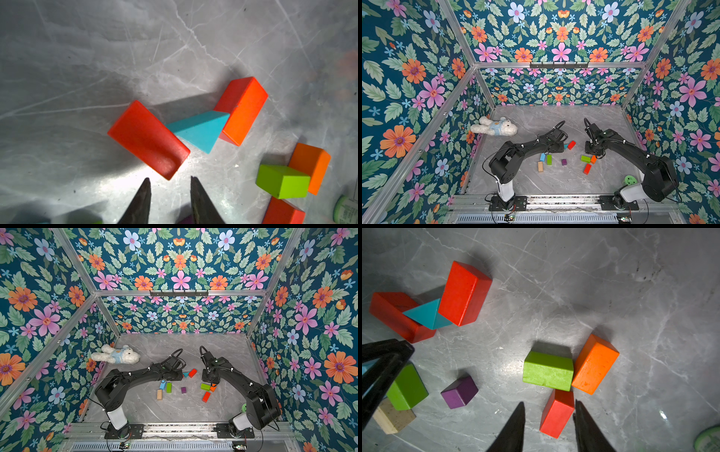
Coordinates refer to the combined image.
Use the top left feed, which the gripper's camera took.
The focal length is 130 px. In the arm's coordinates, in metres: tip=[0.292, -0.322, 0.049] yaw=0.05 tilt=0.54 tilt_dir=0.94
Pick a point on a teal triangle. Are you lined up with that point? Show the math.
Teal triangle: pixel (199, 130)
Where the gripper would land: (172, 179)
Error right in the image ≈ 0.023 m
Error up in the image ≈ 0.036 m
Image right, in the arm's axes = (cos(yaw), sin(yaw)) = (cos(0.05), sin(0.05)) = (0.999, 0.050)
Image up, in the arm's axes = (-sin(yaw), cos(yaw)) = (-0.050, 0.999)
Move = error right * image right + error up * image up = 0.023 * (0.999, 0.050) + 0.036 * (-0.050, 0.999) = (0.021, 0.037) m
Target = tip + move = (0.292, -0.322) + (0.021, 0.037) = (0.313, -0.285) m
Length of the move = sqrt(0.021^2 + 0.037^2) = 0.043 m
Lined up (within 0.02 m)? 0.043 >= 0.02, so no
